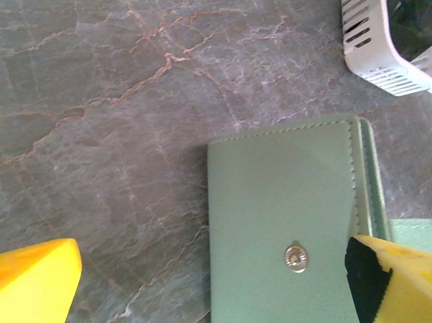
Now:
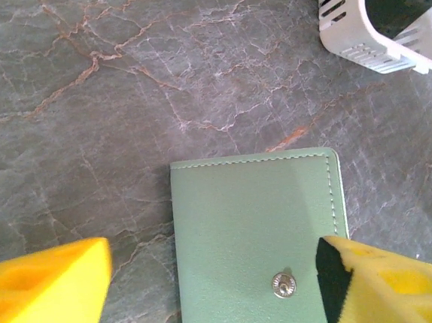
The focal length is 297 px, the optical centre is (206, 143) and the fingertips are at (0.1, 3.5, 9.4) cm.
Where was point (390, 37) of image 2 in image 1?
[409, 62]
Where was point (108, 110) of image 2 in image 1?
[178, 103]
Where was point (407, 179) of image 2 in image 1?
[420, 194]
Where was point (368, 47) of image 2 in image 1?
[389, 69]
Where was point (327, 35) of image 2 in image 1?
[351, 58]
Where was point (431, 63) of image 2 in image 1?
out of view
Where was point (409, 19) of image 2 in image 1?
[419, 50]
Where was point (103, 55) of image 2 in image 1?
[175, 56]
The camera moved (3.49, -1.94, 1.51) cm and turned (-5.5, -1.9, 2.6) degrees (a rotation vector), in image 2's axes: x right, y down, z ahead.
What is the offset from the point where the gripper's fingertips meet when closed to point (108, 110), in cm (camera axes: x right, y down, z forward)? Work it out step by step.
Match in image 1: (178, 103)
Lens distortion: small
Without the rotation = (178, 103) rotated by (5.5, 1.9, -2.6) degrees = (185, 75)
Shift in x = 185 - 108 = 77 px
Pixels from centre = 185 - 206 = -21 px
Depth = (focal length · move right - pixels from centre · move ahead) / shift = (297 · 3.49 - (-21) · 1.51) / 77 = (1036.53 - (-31.71)) / 77 = 1068.24 / 77 = 13.9 cm
Right of the camera = (x - centre x) · depth / focal length = (108 - 206) · 13.9 / 297 = -4.6 cm
Down from the camera = (y - centre y) · depth / focal length = (110 - 143) · 13.9 / 297 = -1.5 cm
From the fingertips = (right, down, depth) - fingertips = (-4.6, -1.5, 13.9) - (0.1, 3.5, 9.4) = (-4.7, -5.0, 4.5) cm
Between the fingers? no
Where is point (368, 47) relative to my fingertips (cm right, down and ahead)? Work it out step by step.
Match in image 1: (389, 69)
Lens distortion: small
Without the rotation = (389, 69) rotated by (5.5, 1.9, -2.6) degrees = (404, 27)
Shift in x = 404 - 368 = 36 px
Pixels from centre = 404 - 206 = 198 px
Depth = (focal length · move right - pixels from centre · move ahead) / shift = (297 · 3.49 - 198 · 1.51) / 36 = (1036.53 - 298.98) / 36 = 737.55 / 36 = 20.5 cm
Right of the camera = (x - centre x) · depth / focal length = (368 - 206) · 20.5 / 297 = 11.2 cm
Down from the camera = (y - centre y) · depth / focal length = (47 - 143) · 20.5 / 297 = -6.6 cm
From the fingertips = (right, down, depth) - fingertips = (11.2, -6.6, 20.5) - (0.1, 3.5, 9.4) = (11.1, -10.1, 11.1) cm
Between the fingers? no
